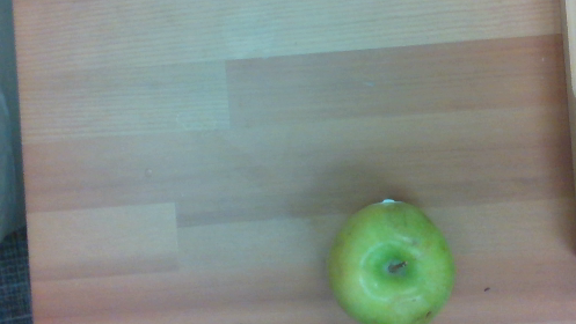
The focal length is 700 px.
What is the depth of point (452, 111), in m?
0.431
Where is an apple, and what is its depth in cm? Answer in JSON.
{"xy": [392, 266], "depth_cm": 36.8}
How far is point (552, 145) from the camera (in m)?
0.428
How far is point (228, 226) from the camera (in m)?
0.435
